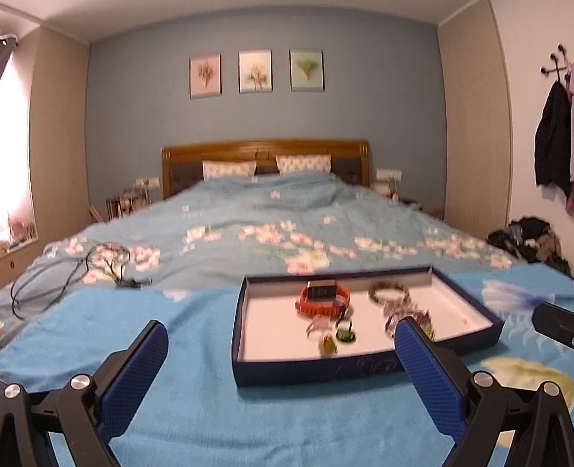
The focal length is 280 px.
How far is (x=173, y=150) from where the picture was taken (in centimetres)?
228.0

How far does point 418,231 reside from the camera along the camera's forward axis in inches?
42.21

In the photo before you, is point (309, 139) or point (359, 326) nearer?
point (359, 326)

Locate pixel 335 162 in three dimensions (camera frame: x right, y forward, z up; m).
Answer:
(0.401, 2.271, 0.591)

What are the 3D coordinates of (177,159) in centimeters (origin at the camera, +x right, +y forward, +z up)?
(-94.3, 227.5, 64.9)

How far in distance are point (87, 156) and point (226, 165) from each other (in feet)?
5.22

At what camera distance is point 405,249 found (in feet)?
2.85

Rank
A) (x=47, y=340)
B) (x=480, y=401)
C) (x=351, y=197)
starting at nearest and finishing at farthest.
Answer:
(x=480, y=401) < (x=47, y=340) < (x=351, y=197)

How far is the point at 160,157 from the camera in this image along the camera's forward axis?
233.9cm

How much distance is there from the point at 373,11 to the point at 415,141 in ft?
4.51

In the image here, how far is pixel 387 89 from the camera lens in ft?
7.31

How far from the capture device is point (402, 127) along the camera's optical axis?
91.32 inches

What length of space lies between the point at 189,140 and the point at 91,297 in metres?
2.22

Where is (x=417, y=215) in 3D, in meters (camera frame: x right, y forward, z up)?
(0.639, 1.286, 0.090)

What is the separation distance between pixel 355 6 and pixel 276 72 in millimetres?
1051

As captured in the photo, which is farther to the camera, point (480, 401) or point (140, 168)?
point (140, 168)

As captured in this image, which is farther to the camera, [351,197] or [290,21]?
[290,21]

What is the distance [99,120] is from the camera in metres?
2.21

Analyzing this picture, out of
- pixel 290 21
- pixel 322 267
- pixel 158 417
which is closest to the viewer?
pixel 158 417

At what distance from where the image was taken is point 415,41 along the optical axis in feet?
6.85

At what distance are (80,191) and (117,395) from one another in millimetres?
2992

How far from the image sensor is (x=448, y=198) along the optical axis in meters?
2.45

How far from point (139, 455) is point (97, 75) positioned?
10.526 ft
